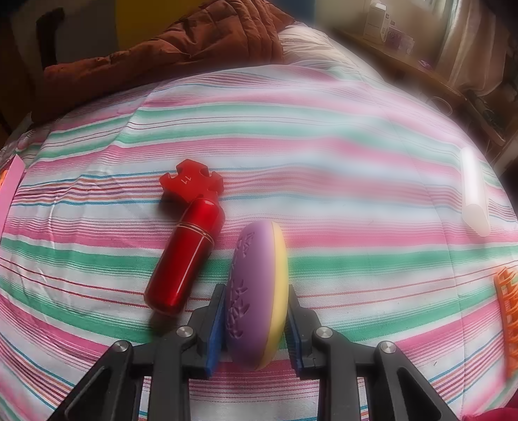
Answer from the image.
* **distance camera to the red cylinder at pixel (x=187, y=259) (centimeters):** 10.6
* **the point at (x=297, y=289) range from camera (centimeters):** 12.0
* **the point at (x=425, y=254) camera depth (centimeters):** 13.4
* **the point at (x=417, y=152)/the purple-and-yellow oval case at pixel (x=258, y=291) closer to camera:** purple-and-yellow oval case at pixel (x=258, y=291)
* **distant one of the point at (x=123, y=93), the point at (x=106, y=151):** point at (x=123, y=93)
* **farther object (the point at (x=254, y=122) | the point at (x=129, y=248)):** point at (x=254, y=122)
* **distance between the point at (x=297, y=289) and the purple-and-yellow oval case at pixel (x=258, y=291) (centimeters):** 4.4
